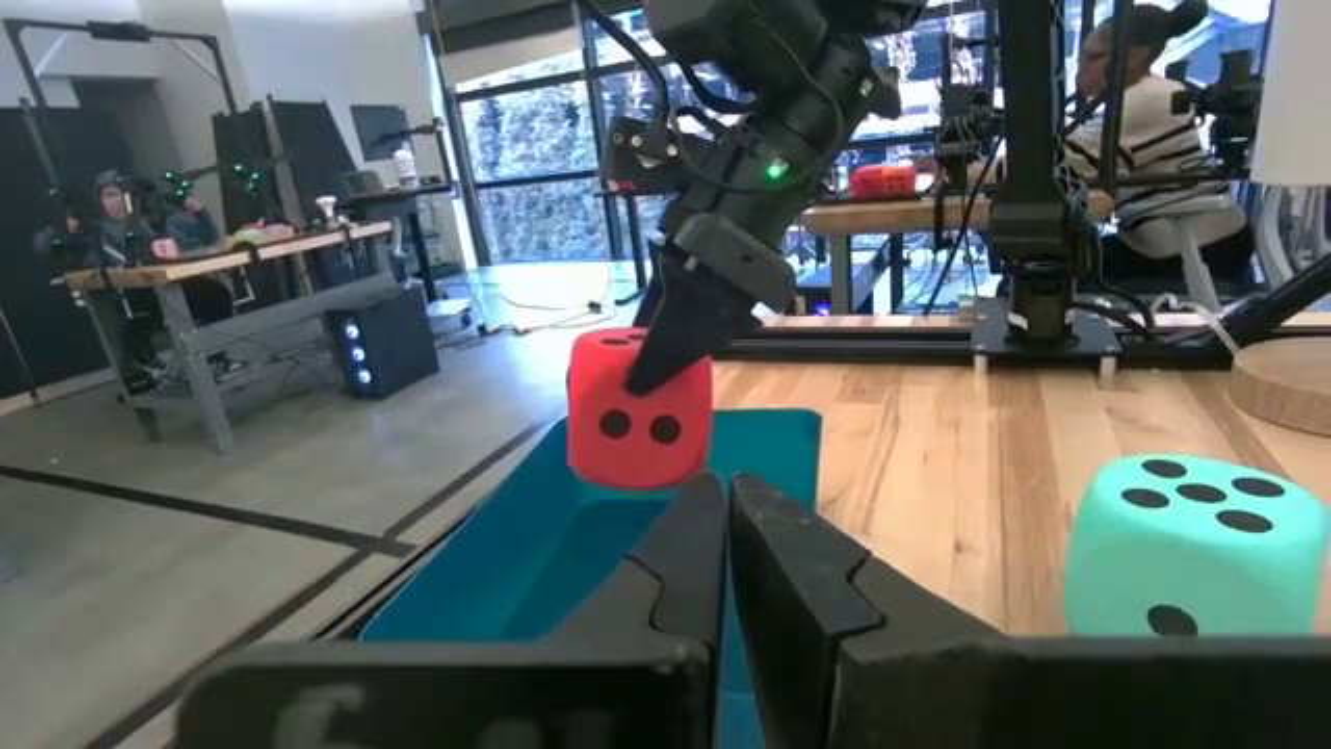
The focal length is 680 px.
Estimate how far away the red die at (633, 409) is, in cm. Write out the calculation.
Actual size ≈ 7.5 cm
Endpoints: (570, 409), (710, 409)
Apparent size = 710 - 570 = 140 px
Depth = focal length · actual size / apparent size = 680 · 7.5 / 140 = 36.4 cm
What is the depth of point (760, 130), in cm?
34.5
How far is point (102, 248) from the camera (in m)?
2.904
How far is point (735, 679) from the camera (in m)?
0.324
